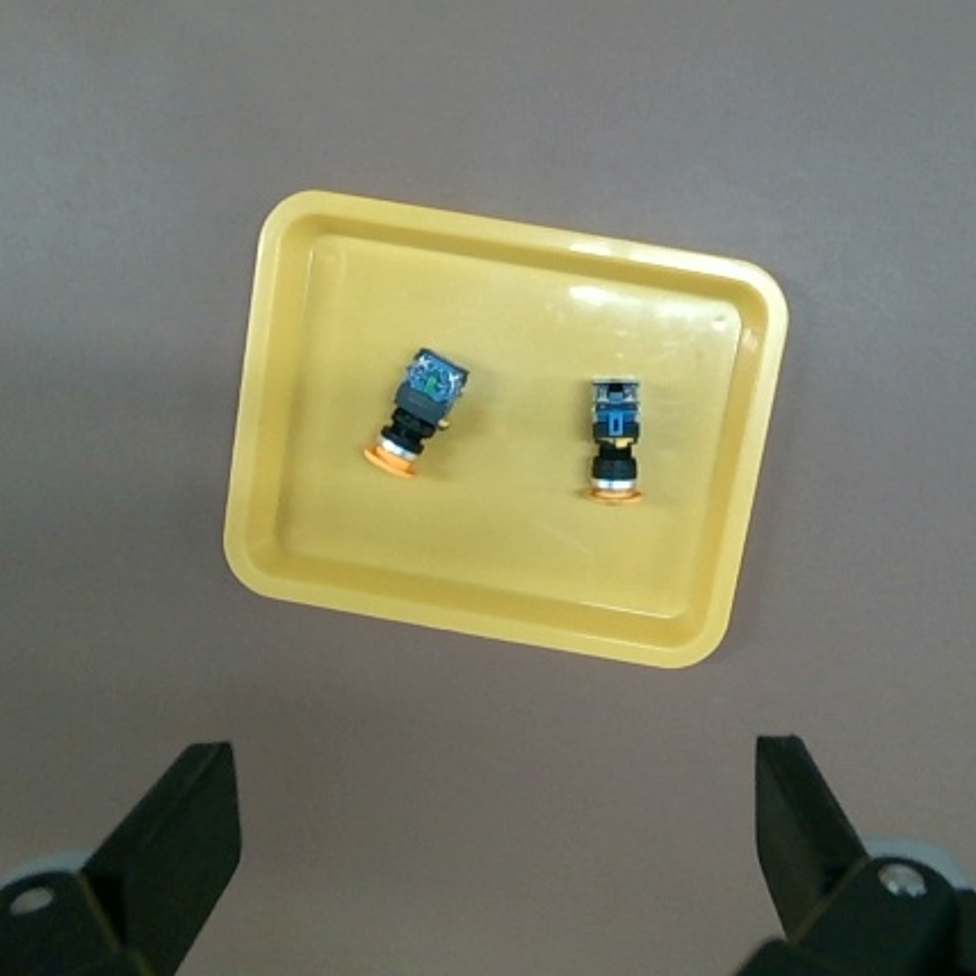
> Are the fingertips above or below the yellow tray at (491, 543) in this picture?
below
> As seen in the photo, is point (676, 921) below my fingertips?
yes
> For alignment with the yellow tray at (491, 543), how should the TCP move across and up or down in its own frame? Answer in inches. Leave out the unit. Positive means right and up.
-1.1, -2.5
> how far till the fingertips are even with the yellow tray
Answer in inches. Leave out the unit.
16.8
